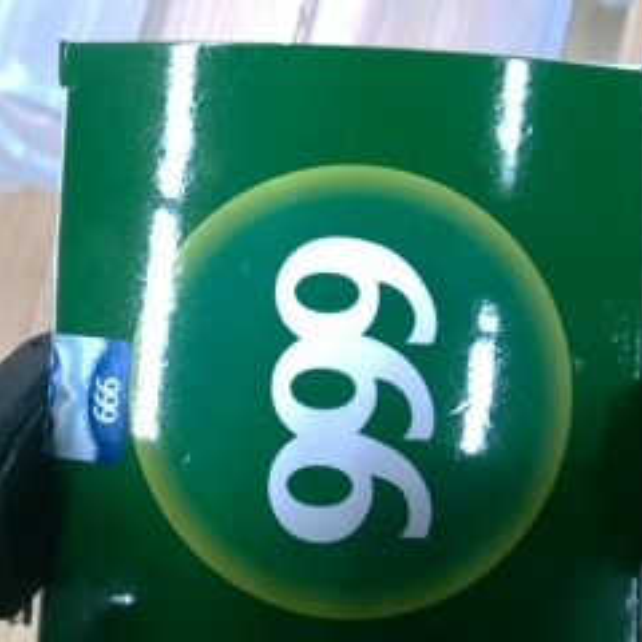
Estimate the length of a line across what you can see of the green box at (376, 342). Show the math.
True size ~ 7.5 cm
Edge pixels: (54, 340), (637, 345)
Apparent size = sqrt((637 - 54)**2 + (345 - 340)**2) = 583 px
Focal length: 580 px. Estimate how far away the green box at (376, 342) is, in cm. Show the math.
Depth = focal length * true size / apparent size = 580 * 7.5 / 583 = 7.5 cm
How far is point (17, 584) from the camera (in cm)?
7.0
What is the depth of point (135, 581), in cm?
7.5
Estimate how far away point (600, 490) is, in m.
0.073
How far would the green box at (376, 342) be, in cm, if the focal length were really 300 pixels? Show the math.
Depth = focal length * true size / apparent size = 300 * 7.5 / 583 = 3.9 cm
